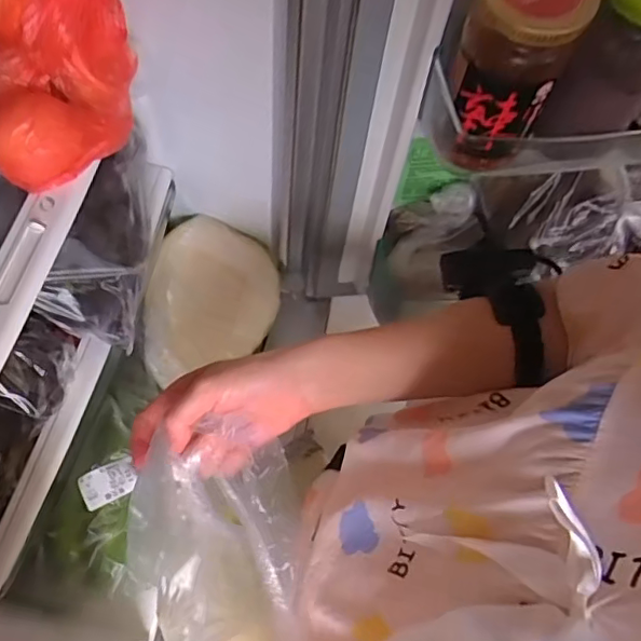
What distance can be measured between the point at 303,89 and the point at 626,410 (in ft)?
1.350

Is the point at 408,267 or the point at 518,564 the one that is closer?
the point at 518,564

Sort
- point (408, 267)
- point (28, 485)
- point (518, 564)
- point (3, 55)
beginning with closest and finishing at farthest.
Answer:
point (518, 564) < point (3, 55) < point (28, 485) < point (408, 267)

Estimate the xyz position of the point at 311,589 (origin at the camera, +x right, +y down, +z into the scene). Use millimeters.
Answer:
(-7, 190, 405)

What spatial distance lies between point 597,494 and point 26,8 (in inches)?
16.43

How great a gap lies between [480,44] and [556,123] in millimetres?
86

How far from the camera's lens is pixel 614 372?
11.67 inches

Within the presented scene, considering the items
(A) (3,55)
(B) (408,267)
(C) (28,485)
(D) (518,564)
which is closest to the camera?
(D) (518,564)

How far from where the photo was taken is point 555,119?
0.444m

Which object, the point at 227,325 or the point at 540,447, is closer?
the point at 540,447

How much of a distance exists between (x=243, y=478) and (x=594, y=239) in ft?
1.311

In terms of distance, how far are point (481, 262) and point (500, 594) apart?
287 mm

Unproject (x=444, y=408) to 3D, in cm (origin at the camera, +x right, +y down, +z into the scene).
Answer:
(9.5, 7.1, 47.8)

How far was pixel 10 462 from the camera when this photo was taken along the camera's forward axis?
47.9 cm

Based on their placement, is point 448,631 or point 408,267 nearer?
point 448,631

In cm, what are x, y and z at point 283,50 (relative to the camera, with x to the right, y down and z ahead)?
(-3.4, -22.4, 53.8)

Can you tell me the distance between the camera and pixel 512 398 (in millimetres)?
463

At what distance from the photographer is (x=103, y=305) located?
0.495 m

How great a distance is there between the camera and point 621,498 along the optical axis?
253 millimetres

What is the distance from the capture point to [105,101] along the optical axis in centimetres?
43.4

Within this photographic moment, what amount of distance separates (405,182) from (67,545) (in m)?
0.471

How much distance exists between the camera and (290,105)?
1.928 feet

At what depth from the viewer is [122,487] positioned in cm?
48.7
